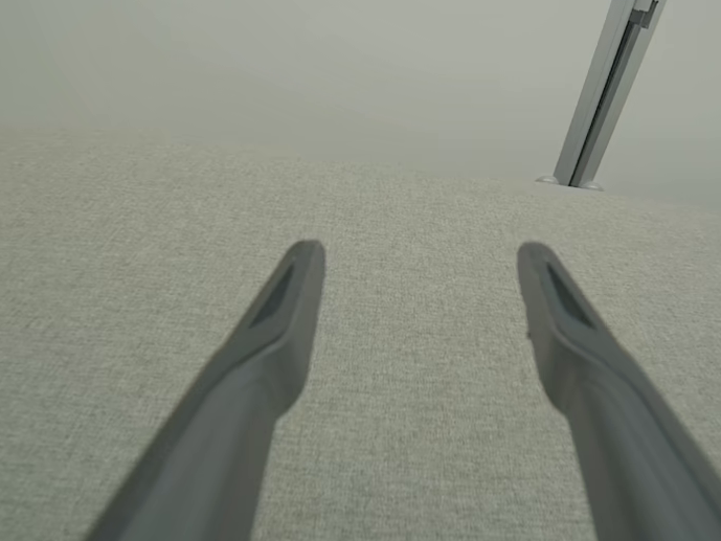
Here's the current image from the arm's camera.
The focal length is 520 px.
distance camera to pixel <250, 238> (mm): 317
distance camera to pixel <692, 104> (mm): 636
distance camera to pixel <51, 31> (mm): 696
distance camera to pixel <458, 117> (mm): 691
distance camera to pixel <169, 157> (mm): 413
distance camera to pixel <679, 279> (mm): 315
